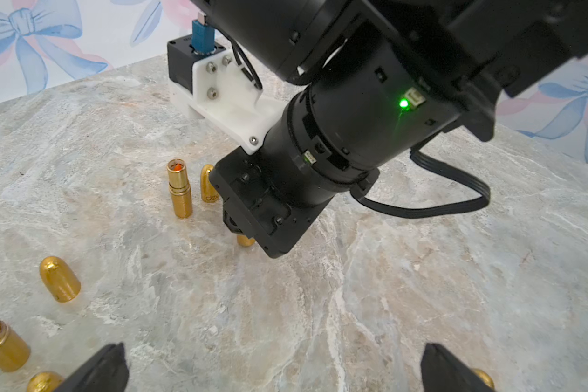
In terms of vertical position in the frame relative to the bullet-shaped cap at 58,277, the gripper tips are further down.
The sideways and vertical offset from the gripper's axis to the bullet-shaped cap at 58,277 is 6 inches left and 3 inches down.
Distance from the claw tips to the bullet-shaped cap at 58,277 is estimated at 8 inches.
